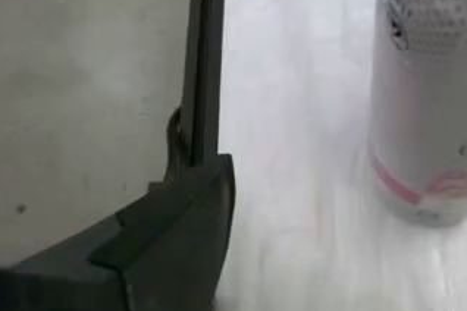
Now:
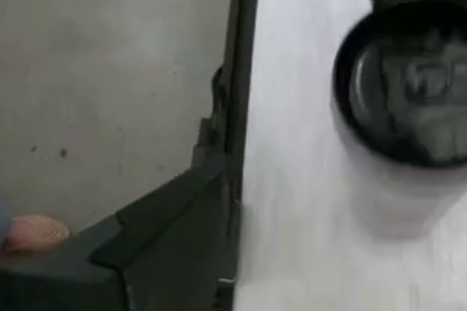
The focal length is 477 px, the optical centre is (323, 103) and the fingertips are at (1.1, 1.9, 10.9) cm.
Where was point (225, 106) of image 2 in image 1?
[186, 157]
